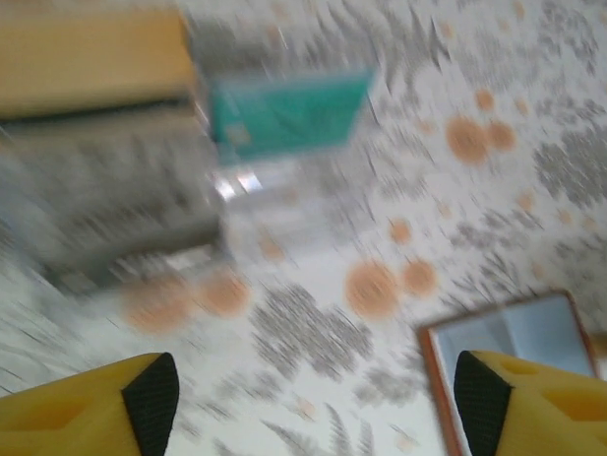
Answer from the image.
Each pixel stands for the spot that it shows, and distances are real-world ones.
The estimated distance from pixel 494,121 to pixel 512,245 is 12 cm.
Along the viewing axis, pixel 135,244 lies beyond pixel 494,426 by 12 cm.
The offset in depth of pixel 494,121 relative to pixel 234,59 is 6 cm.
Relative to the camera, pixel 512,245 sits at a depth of 33 cm.
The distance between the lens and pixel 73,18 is 15 cm.
